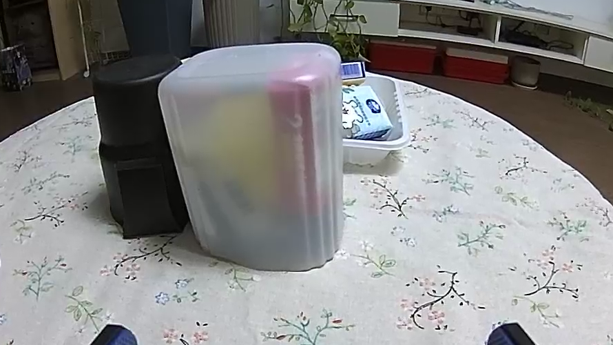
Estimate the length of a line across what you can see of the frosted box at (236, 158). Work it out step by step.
True size ≈ 10.4 cm
Endpoints: (173, 161), (346, 155)
Size in the image = √((346 − 173)² + (161 − 155)²) = 173 px
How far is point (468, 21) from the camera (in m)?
1.868
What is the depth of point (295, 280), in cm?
26.1
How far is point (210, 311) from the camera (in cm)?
23.9
